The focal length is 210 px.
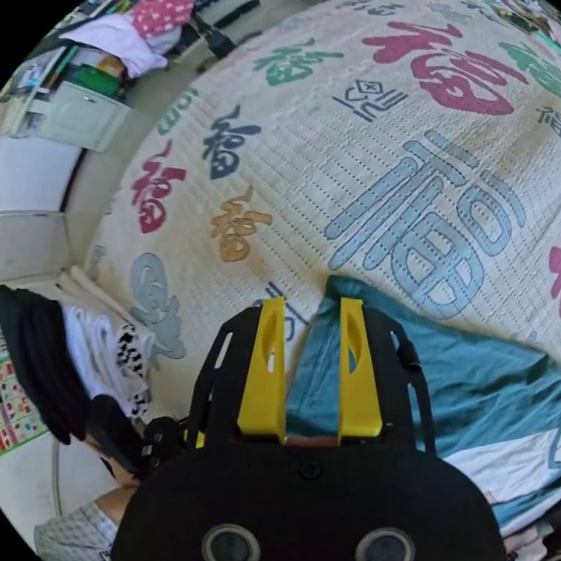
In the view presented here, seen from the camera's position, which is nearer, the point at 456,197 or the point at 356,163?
the point at 456,197

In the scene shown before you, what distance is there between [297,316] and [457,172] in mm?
196

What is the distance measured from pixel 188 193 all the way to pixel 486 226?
1.014 ft

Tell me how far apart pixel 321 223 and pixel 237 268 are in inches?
3.71

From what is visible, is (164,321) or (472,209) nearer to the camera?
(472,209)

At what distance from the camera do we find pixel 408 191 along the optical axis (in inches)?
5.83

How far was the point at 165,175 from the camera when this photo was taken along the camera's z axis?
260 millimetres

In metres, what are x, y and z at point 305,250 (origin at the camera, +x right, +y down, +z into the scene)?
(0.022, -0.026, 0.188)

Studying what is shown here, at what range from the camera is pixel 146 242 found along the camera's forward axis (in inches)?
11.00

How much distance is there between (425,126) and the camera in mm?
141

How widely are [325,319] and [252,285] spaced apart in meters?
0.08

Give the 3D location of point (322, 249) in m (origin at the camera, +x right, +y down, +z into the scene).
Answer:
(0.036, -0.027, 0.181)

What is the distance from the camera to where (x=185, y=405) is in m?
0.28

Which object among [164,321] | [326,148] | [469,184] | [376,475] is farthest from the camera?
[164,321]

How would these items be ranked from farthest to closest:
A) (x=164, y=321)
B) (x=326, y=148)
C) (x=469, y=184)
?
1. (x=164, y=321)
2. (x=326, y=148)
3. (x=469, y=184)

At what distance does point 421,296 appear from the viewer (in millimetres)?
150

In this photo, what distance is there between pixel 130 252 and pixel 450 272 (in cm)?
40.9

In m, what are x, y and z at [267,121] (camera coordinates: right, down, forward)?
(-0.020, -0.170, 0.198)

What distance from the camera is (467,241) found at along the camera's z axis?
0.13 m

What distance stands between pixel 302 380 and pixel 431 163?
9.45 inches

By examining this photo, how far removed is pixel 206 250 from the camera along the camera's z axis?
9.18 inches

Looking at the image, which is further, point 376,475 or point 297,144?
point 297,144

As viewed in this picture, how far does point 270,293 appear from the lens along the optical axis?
0.20 meters
